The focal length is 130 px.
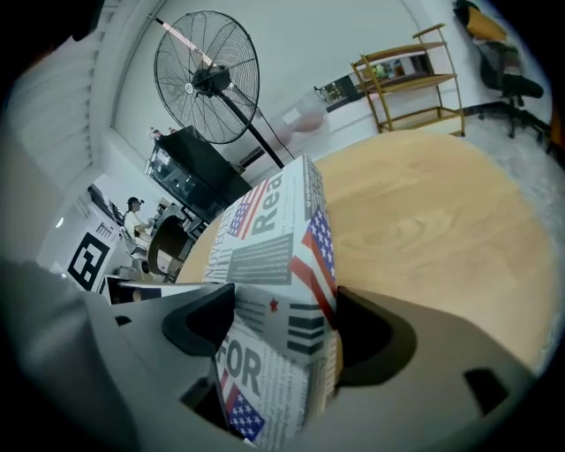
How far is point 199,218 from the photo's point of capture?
114.4 cm

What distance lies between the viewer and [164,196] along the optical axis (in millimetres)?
1625

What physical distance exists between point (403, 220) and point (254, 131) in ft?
2.79

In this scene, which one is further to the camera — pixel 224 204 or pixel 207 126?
pixel 224 204

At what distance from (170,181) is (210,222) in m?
0.47

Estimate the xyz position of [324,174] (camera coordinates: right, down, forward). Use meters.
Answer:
(0.089, -0.105, 0.278)

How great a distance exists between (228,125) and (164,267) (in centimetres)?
253.0

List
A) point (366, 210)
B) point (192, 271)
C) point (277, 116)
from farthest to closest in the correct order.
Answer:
1. point (277, 116)
2. point (192, 271)
3. point (366, 210)

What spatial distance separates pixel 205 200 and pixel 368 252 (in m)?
1.08

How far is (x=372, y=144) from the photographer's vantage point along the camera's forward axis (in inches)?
9.36

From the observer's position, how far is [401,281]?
3.71 inches

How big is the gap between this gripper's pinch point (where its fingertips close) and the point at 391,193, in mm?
185

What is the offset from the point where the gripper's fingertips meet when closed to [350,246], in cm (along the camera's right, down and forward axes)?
(8.7, -2.3, 4.3)

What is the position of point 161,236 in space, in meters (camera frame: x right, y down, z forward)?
(-0.894, 0.104, 0.760)

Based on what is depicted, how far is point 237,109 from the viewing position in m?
0.59

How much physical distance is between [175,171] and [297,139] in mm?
914

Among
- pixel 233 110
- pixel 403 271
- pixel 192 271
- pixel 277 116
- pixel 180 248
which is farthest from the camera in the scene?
pixel 180 248

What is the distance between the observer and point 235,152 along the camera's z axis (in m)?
1.28

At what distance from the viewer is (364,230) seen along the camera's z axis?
150 millimetres

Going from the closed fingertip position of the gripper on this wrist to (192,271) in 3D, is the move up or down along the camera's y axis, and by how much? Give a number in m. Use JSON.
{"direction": "down", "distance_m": 0.133}

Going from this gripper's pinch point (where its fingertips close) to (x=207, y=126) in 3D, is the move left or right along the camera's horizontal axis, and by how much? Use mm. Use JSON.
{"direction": "left", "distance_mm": 489}

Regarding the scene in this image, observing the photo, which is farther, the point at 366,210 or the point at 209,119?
the point at 209,119

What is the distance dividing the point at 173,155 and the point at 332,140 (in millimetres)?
1139

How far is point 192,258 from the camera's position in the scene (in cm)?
50.6

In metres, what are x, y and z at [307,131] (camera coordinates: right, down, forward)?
(0.166, -0.646, 0.832)

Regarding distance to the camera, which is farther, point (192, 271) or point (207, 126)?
point (207, 126)

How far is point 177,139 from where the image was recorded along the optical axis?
67.1 centimetres
